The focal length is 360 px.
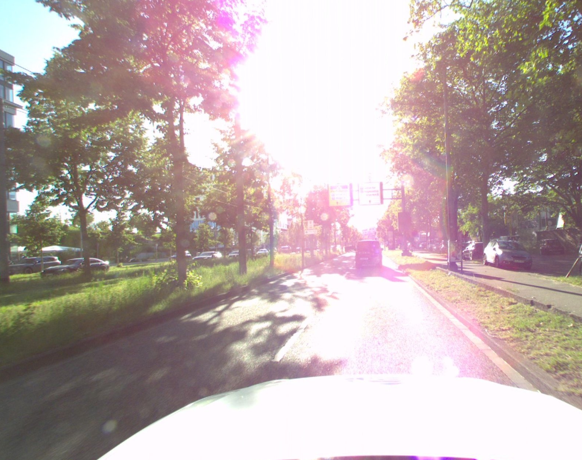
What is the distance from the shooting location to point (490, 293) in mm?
8060

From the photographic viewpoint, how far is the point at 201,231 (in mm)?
64865

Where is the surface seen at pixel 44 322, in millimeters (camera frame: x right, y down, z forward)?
(-3725, 1434, 6538)

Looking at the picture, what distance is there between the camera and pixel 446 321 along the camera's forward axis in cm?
640

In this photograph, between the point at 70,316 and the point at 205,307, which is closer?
the point at 70,316

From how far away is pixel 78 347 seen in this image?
607 cm

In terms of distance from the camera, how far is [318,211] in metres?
39.2

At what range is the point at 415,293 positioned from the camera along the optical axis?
33.4 ft

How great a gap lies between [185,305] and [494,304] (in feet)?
23.9

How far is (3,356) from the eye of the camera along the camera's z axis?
17.6 ft

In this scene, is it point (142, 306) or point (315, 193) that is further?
point (315, 193)

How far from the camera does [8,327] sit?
20.5 feet

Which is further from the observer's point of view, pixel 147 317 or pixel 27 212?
pixel 27 212

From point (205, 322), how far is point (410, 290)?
20.9 ft

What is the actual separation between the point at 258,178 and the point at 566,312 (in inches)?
666

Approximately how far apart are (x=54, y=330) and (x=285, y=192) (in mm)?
23835

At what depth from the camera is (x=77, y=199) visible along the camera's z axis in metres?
25.3

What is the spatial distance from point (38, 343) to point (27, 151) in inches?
849

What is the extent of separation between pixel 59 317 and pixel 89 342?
1159mm

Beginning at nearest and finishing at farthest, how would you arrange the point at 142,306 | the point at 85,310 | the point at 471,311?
the point at 471,311, the point at 85,310, the point at 142,306

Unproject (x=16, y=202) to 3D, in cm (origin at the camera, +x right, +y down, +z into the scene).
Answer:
(-3143, -304, 5071)

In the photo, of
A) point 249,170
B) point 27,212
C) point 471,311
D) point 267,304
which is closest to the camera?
point 471,311

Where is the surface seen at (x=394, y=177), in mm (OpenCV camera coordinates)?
(13542, -6740, 44313)
